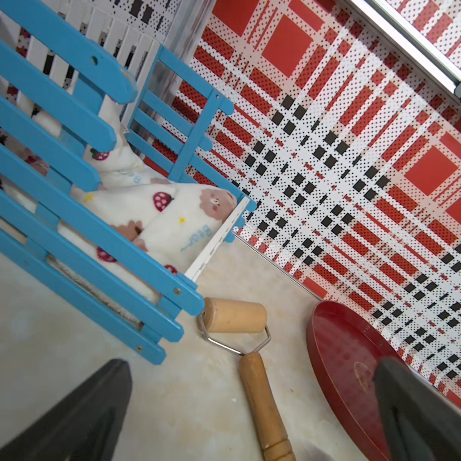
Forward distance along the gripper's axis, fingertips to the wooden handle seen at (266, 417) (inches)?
4in
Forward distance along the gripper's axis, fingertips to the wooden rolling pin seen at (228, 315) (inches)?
7in
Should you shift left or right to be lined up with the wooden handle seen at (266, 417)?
right
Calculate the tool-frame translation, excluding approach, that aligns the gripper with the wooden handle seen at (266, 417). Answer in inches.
right 1in; down 8in
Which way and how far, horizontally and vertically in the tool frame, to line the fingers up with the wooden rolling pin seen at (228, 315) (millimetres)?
left 26mm; down 154mm
